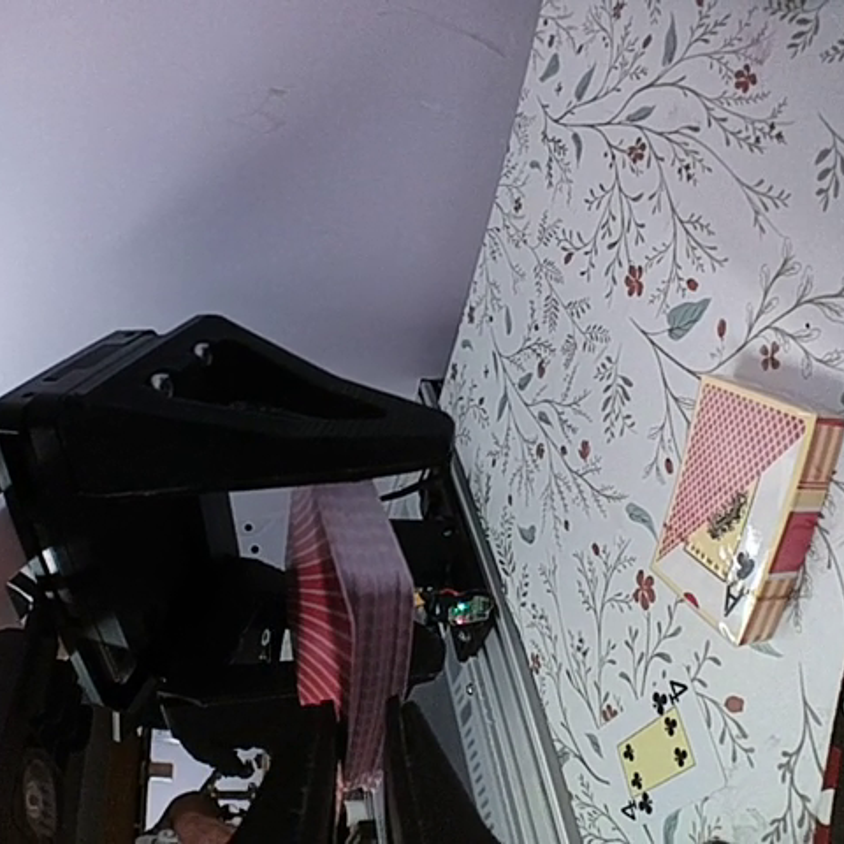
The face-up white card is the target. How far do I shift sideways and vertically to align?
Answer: Right 14.9 centimetres and down 15.4 centimetres
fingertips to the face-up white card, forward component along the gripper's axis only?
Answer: Approx. 8.2 centimetres
